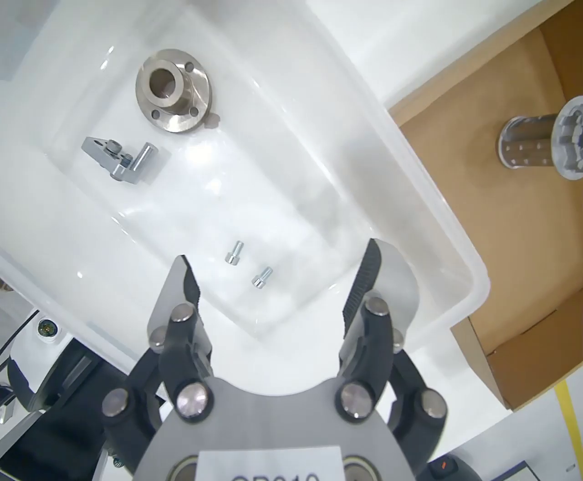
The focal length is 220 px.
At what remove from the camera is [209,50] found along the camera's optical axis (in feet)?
0.52

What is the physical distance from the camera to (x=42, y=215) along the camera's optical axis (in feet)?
0.64

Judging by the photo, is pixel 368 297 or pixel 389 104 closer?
pixel 368 297

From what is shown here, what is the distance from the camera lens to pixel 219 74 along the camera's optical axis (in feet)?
0.54

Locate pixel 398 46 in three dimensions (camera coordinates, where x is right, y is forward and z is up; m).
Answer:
(0.094, 0.166, 0.157)

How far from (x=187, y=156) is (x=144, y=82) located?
59mm

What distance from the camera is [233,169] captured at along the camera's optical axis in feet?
0.62

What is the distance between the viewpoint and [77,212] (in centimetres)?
19.4

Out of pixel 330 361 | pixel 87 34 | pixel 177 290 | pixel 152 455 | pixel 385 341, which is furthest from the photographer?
pixel 330 361

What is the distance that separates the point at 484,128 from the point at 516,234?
4.82 inches

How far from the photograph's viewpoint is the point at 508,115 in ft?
0.60

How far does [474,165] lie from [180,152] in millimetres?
268

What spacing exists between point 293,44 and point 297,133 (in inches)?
2.62

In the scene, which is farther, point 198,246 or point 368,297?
point 198,246

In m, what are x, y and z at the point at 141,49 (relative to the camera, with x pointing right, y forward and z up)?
(-0.109, 0.156, 0.145)

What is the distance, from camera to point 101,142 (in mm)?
169

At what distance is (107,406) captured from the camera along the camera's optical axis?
6.5 cm

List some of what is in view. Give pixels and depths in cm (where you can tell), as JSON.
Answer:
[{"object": "round steel flange", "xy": [174, 90], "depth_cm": 15.3}, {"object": "small grey bracket", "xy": [124, 160], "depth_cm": 17.3}, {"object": "clear plastic bin", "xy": [407, 151]}]
